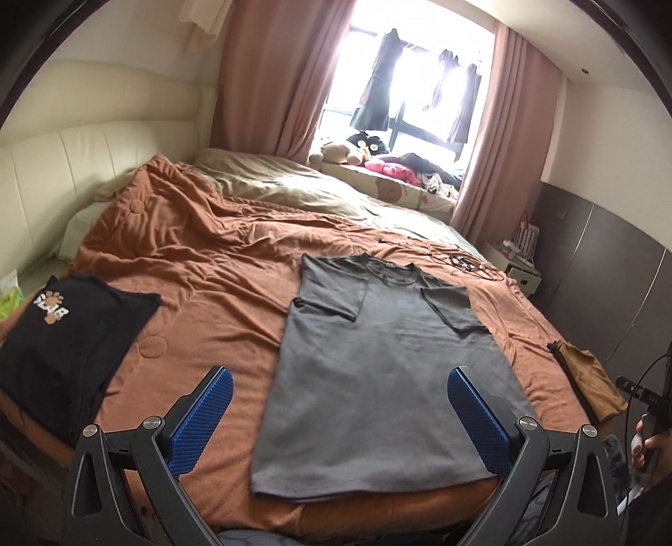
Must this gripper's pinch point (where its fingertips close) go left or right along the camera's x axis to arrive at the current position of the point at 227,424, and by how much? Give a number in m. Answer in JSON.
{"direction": "left", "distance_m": 0.141}

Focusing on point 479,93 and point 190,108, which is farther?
point 479,93

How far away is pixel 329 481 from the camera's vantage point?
0.238m

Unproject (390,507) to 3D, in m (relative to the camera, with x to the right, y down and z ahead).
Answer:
(0.065, 0.259, 0.227)

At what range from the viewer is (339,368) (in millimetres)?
410

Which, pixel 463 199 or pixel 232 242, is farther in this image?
pixel 463 199

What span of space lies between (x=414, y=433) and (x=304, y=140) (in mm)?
1596

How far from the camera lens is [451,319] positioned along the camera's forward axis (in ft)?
2.078

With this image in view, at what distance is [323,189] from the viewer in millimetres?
1146

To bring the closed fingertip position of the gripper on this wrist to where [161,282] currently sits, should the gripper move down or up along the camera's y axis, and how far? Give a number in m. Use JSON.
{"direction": "up", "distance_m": 0.056}

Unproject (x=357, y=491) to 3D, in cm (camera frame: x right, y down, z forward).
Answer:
(2.3, 22.6, 22.8)

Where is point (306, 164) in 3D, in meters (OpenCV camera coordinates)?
(-0.195, -0.820, 1.533)

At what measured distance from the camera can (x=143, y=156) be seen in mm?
759

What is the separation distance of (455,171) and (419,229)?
1.106 meters

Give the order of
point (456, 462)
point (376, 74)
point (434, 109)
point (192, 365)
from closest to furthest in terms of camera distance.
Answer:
point (456, 462) → point (192, 365) → point (376, 74) → point (434, 109)

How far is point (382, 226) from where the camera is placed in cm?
116.7

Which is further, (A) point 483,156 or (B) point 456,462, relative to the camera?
(A) point 483,156

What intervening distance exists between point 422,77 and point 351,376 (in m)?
2.428

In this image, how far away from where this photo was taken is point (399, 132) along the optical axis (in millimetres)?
2139

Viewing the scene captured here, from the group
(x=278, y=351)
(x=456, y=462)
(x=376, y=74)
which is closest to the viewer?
(x=456, y=462)

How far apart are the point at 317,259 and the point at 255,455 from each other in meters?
0.540

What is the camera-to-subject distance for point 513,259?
1.516 m

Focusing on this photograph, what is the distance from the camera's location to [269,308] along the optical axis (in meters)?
0.518

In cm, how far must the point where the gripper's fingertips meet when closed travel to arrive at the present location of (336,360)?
30.5

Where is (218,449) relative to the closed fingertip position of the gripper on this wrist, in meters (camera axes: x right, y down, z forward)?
(-0.143, 0.156, 0.117)

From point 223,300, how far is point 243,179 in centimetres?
73.1

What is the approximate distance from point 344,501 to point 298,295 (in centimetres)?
42.4
